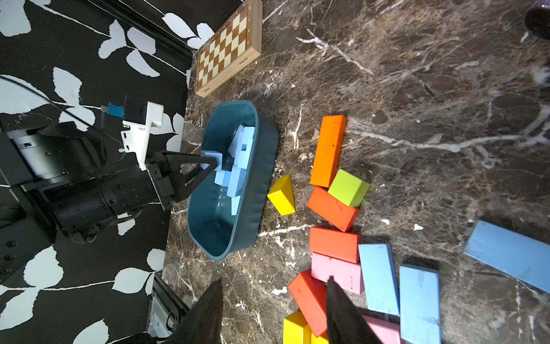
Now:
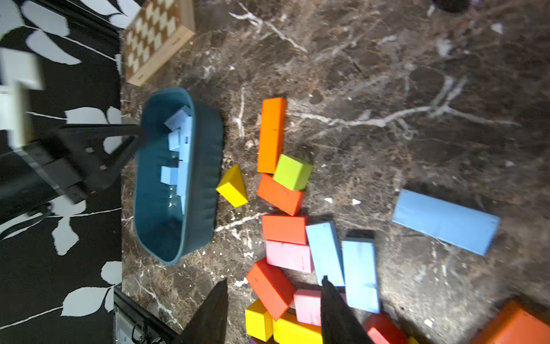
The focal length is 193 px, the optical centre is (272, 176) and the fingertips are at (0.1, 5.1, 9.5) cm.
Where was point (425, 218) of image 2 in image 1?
[509, 256]
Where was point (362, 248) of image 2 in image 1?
[424, 277]
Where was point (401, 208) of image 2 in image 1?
[476, 241]
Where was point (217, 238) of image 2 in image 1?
[260, 242]
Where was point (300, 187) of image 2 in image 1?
[356, 204]
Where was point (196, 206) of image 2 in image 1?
[246, 209]
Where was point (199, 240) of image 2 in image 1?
[244, 242]
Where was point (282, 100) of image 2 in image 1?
[343, 118]
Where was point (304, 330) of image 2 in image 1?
out of view
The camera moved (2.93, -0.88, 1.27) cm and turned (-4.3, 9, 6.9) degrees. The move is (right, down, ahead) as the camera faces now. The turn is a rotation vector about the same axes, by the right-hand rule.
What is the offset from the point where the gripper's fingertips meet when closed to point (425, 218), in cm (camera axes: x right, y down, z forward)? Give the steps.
In image 1: (509, 256)
Lens distortion: small
Without the rotation = (509, 256) rotated by (4.3, -9, -6.9) degrees = (447, 207)
Parallax in x = 447 − 425 = 22 px
Pixels from centre = 447 − 272 = 175 px
Depth = (focal length × move right − pixels from centre × move ahead) ÷ parallax = (193 × 2.93 − 175 × 1.27) ÷ 22 = (565.49 − 222.25) ÷ 22 = 343.24 ÷ 22 = 15.6 cm
Right of the camera ≈ 12.5 cm
Down from the camera ≈ 3.2 cm
Offset = (right, down, depth) − fingertips = (12.5, 3.2, 15.6) − (0.1, 5.1, 9.5) = (12.4, -1.9, 6.1) cm
Between the fingers? no
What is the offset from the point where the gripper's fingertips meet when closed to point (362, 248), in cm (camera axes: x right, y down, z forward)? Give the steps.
In image 1: (424, 277)
Lens distortion: small
Without the rotation = (424, 277) rotated by (4.3, -9, -6.9) degrees = (385, 236)
Parallax in x = 385 − 362 = 23 px
Pixels from centre = 385 − 272 = 113 px
Depth = (focal length × move right − pixels from centre × move ahead) ÷ parallax = (193 × 2.93 − 113 × 1.27) ÷ 23 = (565.49 − 143.51) ÷ 23 = 421.98 ÷ 23 = 18.3 cm
Right of the camera ≈ 8.6 cm
Down from the camera ≈ 6.3 cm
Offset = (right, down, depth) − fingertips = (8.6, 6.3, 18.3) − (0.1, 5.1, 9.5) = (8.5, 1.2, 8.8) cm
Between the fingers? no
